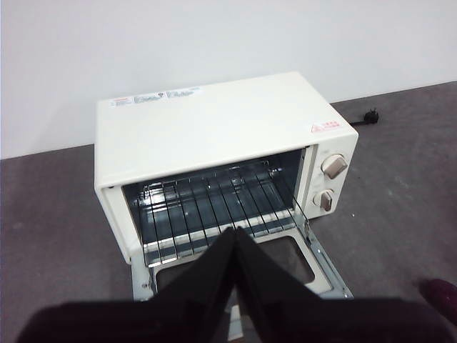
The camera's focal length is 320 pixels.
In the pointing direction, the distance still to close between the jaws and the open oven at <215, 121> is 0.370 m.
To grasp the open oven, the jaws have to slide left.
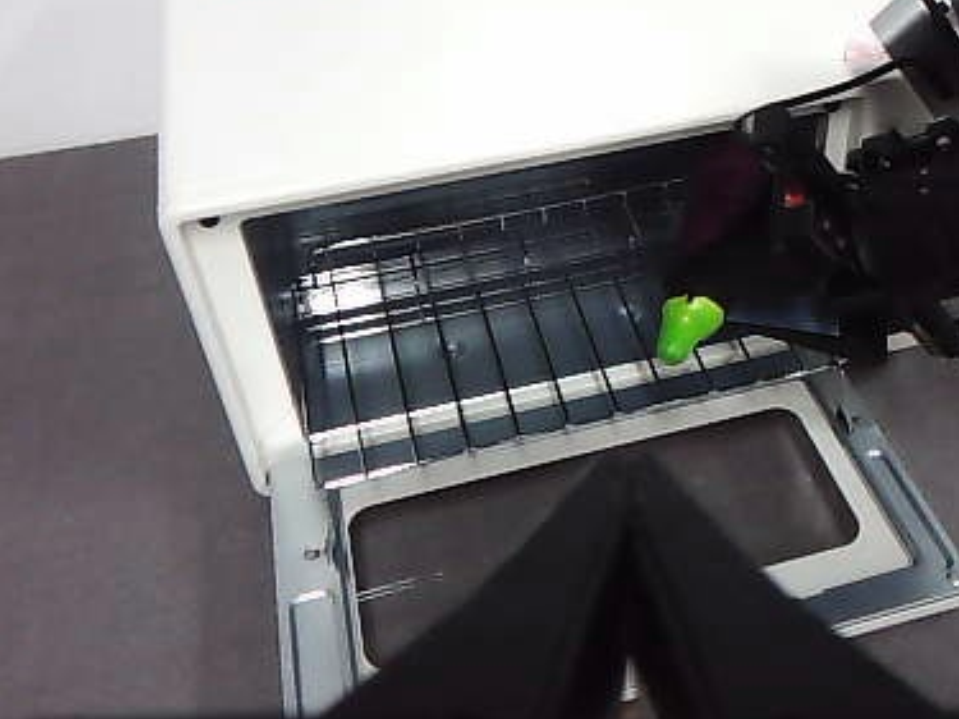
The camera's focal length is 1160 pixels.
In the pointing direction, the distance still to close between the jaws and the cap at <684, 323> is 0.367 m.
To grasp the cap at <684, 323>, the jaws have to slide right.
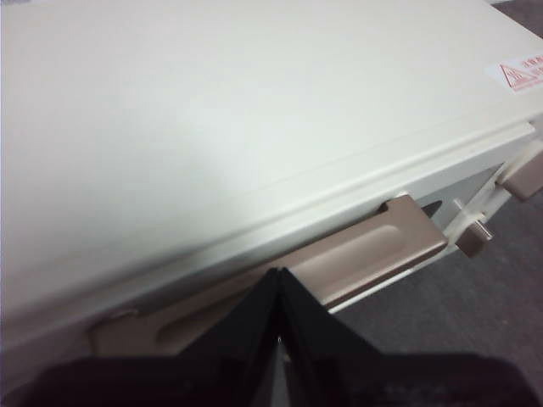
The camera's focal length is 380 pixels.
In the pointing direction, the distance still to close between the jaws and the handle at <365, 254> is 0.019 m.
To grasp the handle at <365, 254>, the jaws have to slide right.
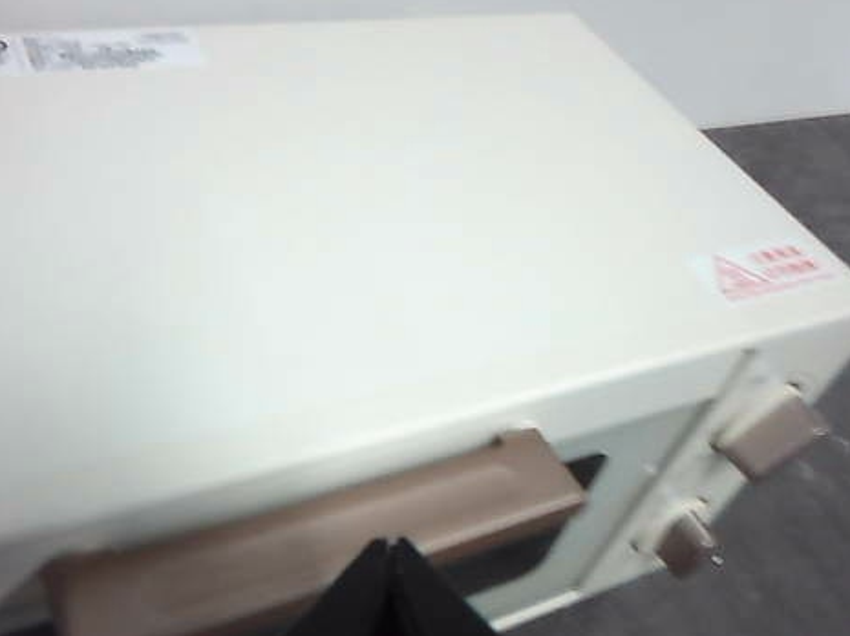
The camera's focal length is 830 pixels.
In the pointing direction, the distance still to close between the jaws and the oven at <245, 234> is 0.141 m.
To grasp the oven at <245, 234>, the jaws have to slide left.
